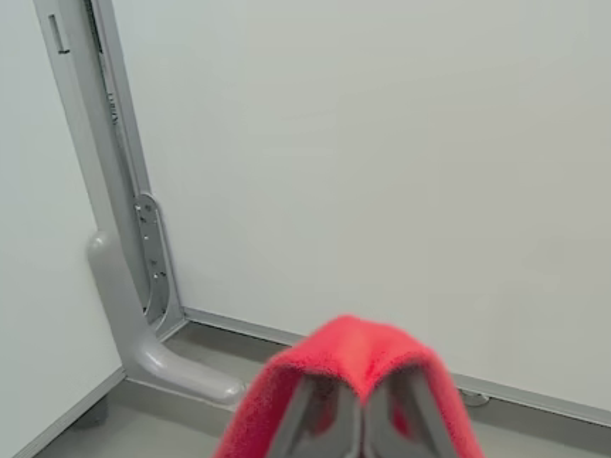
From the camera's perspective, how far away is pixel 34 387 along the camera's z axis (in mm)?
706

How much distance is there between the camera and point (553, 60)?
0.571m

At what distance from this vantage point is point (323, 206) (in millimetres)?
747

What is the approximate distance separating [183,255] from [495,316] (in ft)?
1.301

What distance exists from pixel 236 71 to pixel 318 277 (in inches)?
9.41

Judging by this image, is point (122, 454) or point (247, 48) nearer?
point (247, 48)

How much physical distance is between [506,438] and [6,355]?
1.756 feet

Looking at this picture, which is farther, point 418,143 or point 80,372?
point 80,372

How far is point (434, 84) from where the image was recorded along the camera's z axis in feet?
2.068

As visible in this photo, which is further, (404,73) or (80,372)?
(80,372)

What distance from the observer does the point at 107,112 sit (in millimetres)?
796

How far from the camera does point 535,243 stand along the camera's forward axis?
645 mm

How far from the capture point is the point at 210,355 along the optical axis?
3.140ft

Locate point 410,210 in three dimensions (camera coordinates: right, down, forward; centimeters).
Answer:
(10.6, -1.8, 69.7)

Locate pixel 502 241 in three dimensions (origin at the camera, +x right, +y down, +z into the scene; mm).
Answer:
(190, 13, 662)

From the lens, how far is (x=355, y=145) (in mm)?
696

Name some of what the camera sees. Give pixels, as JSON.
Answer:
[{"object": "clothing", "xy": [359, 350]}]

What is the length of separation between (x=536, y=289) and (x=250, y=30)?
1.234 ft
